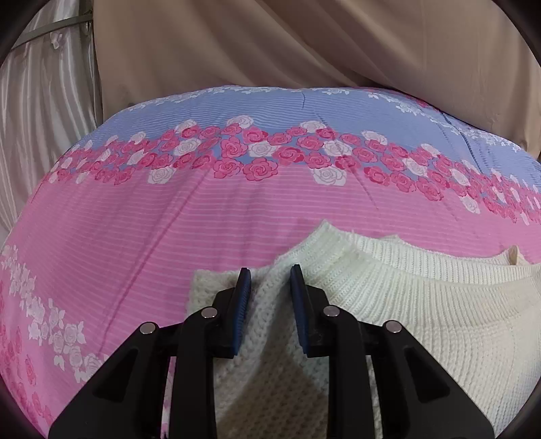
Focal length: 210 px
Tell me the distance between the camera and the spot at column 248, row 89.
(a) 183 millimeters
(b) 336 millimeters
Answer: b
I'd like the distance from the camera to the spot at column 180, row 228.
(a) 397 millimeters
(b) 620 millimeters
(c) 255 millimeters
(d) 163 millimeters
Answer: d
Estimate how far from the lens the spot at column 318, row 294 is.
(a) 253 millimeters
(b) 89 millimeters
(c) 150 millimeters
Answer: b
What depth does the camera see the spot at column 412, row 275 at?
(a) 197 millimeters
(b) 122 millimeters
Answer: b
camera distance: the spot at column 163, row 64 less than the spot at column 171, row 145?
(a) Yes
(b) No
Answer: b
